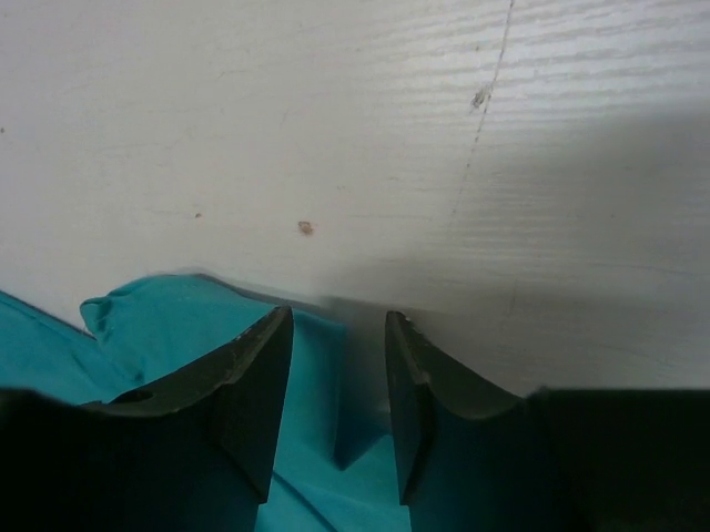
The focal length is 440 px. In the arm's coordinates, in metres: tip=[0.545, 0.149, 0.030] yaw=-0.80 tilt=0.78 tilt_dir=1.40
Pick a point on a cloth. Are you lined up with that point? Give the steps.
Cloth: pixel (159, 321)
Spot straight below the gripper: (354, 310)
Offset right in the picture ≈ -0.106 m
Offset up in the picture ≈ -0.026 m
Picture right, in the arm's axes = (cos(yaw), sin(yaw)) = (cos(-0.80), sin(-0.80)) = (0.697, -0.717)
Picture up, in the arm's axes = (-sin(yaw), cos(yaw)) = (0.717, 0.697)
Move = offset right * picture right + offset up * picture up = -0.106 * (0.697, -0.717) + (-0.026) * (0.717, 0.697) = (-0.093, 0.058) m
Goal = tip + move = (0.545, 0.149) + (-0.093, 0.058) = (0.452, 0.207) m
Length of the move = sqrt((-0.093)^2 + 0.058^2) = 0.110 m
Lined up (within 0.02 m)? 0.110 >= 0.02, so no
